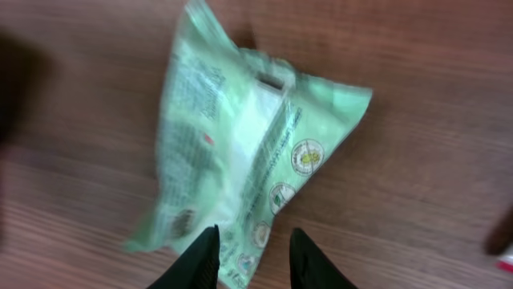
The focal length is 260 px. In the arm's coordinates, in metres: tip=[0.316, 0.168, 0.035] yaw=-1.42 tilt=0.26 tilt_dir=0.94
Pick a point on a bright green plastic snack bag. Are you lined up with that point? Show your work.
Bright green plastic snack bag: pixel (259, 119)
Going straight down, the gripper lands at: (262, 210)
Error right in the image: about -0.001 m
Error up in the image: about 0.041 m
Image right, in the arm's axes = (cos(yaw), sin(yaw)) = (cos(-1.42), sin(-1.42)) = (0.150, -0.989)
Image up, in the arm's axes = (-sin(yaw), cos(yaw)) = (0.989, 0.150)
Move = error right * image right + error up * image up = -0.001 * (0.150, -0.989) + 0.041 * (0.989, 0.150) = (0.040, 0.007) m
New position = tip + move = (0.316, 0.168) + (0.040, 0.007) = (0.356, 0.175) m
Distance to move = sqrt(0.040^2 + 0.007^2) = 0.041 m
Lined up (within 0.02 m)? 0.041 >= 0.02, so no
